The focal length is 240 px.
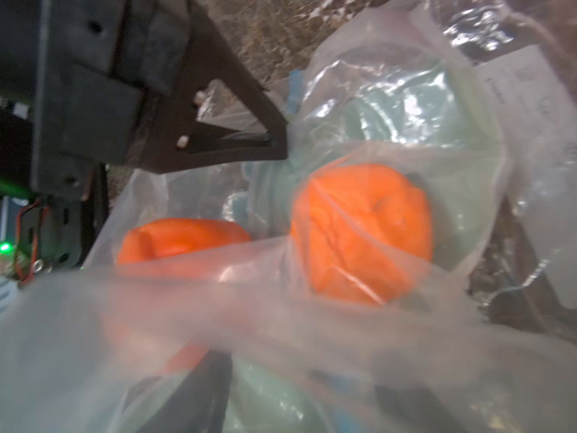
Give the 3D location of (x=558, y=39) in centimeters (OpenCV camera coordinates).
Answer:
(16.7, -10.2, 13.9)

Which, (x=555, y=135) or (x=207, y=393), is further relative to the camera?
(x=555, y=135)

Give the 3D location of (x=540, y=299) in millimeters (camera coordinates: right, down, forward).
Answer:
(125, 38, 113)

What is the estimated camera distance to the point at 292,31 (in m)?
0.21

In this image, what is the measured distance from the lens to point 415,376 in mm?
114

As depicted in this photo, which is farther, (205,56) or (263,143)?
(263,143)

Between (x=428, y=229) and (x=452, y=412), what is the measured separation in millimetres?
83

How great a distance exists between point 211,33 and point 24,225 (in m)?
0.26

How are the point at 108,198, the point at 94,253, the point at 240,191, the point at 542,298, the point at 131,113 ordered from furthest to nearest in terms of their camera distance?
the point at 108,198 → the point at 94,253 → the point at 240,191 → the point at 542,298 → the point at 131,113

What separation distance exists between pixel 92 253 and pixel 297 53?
226 millimetres

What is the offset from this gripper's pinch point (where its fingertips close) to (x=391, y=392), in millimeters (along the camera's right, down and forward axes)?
(27, 2, -20)

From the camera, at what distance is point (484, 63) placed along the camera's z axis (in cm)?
14.9

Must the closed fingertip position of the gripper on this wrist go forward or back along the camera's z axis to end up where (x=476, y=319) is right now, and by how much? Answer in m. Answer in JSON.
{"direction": "forward", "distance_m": 0.023}

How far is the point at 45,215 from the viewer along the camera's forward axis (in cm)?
22.7

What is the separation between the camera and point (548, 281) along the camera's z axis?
0.11 meters

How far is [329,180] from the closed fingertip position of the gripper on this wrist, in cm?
7.3

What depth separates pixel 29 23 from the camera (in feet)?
0.24

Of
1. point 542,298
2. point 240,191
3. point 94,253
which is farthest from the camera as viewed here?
point 94,253

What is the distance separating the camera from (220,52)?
96mm

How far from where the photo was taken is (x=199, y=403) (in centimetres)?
7.0

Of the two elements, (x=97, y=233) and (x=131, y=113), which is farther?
(x=97, y=233)

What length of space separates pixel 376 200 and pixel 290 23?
183 mm

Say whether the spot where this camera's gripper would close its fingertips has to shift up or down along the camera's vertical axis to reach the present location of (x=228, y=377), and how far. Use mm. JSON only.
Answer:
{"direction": "down", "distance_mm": 31}

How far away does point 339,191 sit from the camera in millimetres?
117

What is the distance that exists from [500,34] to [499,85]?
1.46 inches

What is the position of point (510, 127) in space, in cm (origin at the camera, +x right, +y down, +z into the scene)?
(13.1, -4.9, 13.5)

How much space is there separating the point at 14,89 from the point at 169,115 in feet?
0.14
